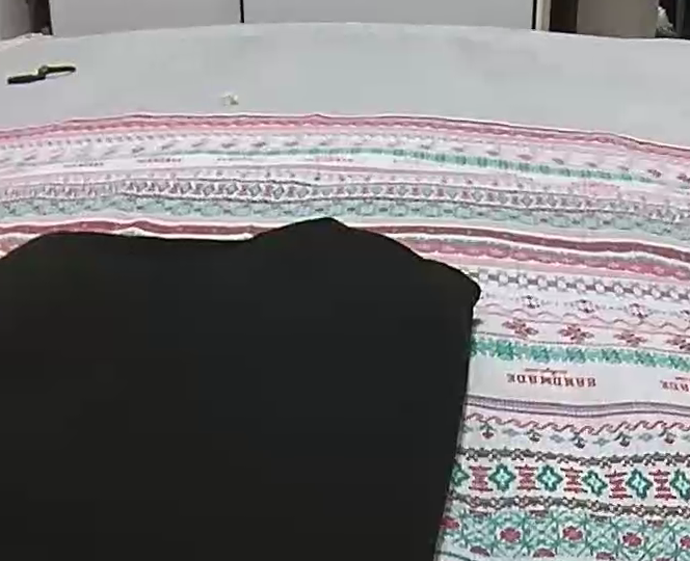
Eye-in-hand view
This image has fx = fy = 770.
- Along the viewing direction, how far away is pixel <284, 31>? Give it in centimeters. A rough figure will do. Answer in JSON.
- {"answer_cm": 147}
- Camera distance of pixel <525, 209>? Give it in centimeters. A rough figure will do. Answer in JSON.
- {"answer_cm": 53}
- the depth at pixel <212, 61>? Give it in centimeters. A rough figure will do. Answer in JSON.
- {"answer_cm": 115}
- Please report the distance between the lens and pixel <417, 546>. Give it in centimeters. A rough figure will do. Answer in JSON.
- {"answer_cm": 22}
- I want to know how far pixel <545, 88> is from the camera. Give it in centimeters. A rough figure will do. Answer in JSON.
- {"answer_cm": 95}
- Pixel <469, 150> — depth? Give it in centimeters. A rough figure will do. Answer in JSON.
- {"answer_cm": 66}
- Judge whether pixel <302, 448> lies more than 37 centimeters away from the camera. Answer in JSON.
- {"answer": false}
